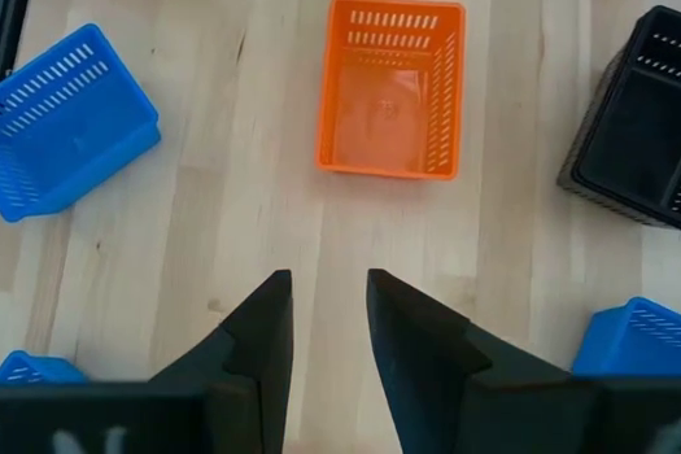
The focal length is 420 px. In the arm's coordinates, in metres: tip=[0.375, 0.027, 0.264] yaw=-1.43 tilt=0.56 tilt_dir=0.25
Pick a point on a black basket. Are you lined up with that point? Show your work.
Black basket: pixel (634, 167)
Going straight down, the gripper lands at: (326, 300)
Offset right in the picture ≈ 0.269 m
Offset up in the picture ≈ 0.112 m
Picture right, in the arm's axes = (cos(yaw), sin(yaw)) = (cos(-1.43), sin(-1.43)) = (0.140, -0.990)
Picture up, in the arm's axes = (-sin(yaw), cos(yaw)) = (0.990, 0.140)
Move = offset right * picture right + offset up * picture up = 0.269 * (0.140, -0.990) + 0.112 * (0.990, 0.140) = (0.149, -0.251) m
New position = tip + move = (0.375, 0.027) + (0.149, -0.251) = (0.524, -0.224) m
Length of the move = sqrt(0.149^2 + (-0.251)^2) = 0.292 m
Lined up (within 0.02 m)? 0.292 >= 0.02, so no
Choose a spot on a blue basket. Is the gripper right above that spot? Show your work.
Blue basket: pixel (61, 125)
Going straight down, the gripper lands at: (326, 300)
Offset right in the picture ≈ -0.258 m
Offset up in the picture ≈ 0.170 m
Picture right, in the arm's axes = (cos(yaw), sin(yaw)) = (cos(-1.43), sin(-1.43)) = (0.140, -0.990)
Picture up, in the arm's axes = (-sin(yaw), cos(yaw)) = (0.990, 0.140)
Move = offset right * picture right + offset up * picture up = -0.258 * (0.140, -0.990) + 0.170 * (0.990, 0.140) = (0.132, 0.279) m
New position = tip + move = (0.375, 0.027) + (0.132, 0.279) = (0.507, 0.306) m
Length of the move = sqrt(0.132^2 + 0.279^2) = 0.309 m
Lined up (within 0.02 m)? 0.309 >= 0.02, so no
